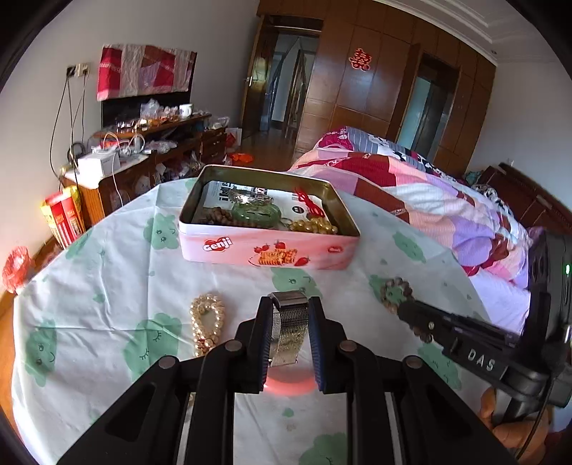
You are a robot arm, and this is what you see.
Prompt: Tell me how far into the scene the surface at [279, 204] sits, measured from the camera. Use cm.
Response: 33.5 centimetres

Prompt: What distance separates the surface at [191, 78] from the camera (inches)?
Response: 50.6 inches

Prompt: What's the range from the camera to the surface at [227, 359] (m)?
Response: 0.067 metres

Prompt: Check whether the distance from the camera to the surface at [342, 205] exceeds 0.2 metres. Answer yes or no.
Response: Yes

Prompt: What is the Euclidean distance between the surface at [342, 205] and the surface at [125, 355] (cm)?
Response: 29.9 centimetres

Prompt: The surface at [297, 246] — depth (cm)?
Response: 22.4 centimetres

